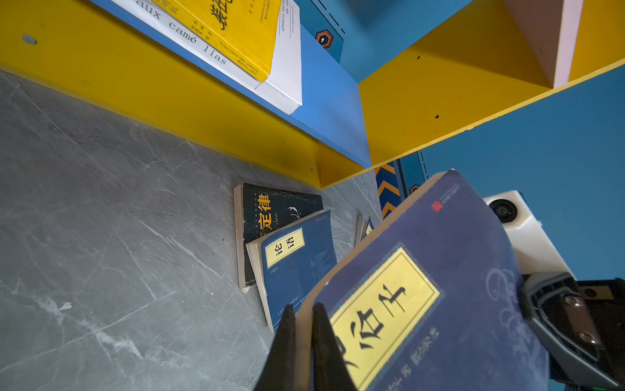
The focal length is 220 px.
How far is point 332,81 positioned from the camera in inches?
16.11

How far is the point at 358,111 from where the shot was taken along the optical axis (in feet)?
1.509

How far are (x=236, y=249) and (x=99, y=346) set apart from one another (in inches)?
6.55

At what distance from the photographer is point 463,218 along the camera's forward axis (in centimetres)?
13.9

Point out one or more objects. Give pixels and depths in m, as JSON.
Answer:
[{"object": "yellow label", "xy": [285, 247], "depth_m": 0.365}]

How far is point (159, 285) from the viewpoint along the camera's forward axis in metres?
0.258

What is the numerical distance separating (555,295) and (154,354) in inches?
14.35

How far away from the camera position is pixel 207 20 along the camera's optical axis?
18.0 cm

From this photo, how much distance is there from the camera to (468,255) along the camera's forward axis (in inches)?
5.19

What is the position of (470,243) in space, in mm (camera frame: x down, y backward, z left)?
(30, -135, -102)

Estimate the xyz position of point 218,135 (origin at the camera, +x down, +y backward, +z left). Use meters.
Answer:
(-0.086, -0.359, 0.140)

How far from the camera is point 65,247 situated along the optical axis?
0.213m

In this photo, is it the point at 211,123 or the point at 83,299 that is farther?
the point at 211,123

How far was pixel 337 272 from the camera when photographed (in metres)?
0.100

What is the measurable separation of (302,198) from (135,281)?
288 mm

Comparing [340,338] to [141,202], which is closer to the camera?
[340,338]

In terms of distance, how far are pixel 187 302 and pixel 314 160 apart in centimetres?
36.6

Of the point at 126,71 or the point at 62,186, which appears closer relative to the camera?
the point at 62,186
